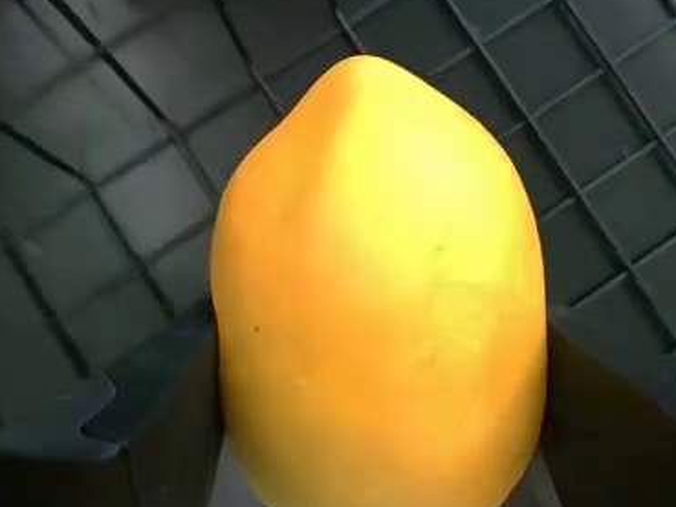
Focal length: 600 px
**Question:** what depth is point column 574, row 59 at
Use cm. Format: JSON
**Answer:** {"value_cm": 17.8}

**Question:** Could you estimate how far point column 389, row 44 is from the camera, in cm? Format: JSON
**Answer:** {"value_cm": 17.8}

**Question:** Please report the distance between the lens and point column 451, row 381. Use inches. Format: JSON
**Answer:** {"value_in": 3.1}

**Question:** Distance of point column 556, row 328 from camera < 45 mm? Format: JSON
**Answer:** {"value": false}

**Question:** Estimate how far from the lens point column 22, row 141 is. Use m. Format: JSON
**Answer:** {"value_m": 0.178}

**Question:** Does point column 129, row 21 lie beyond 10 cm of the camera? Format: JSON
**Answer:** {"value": true}

